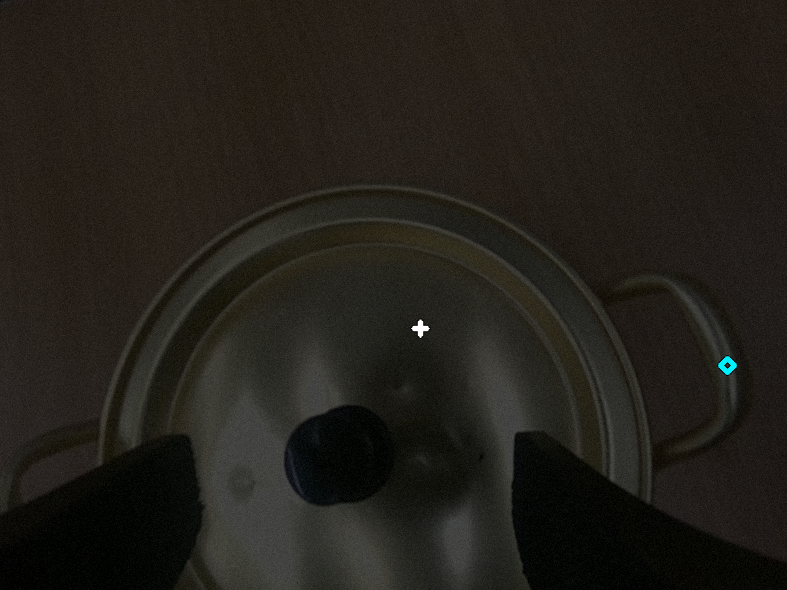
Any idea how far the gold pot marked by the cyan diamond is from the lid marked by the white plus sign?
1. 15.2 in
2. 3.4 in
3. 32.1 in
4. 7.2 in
2. 3.4 in
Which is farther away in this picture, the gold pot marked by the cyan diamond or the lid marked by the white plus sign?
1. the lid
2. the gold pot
1. the lid
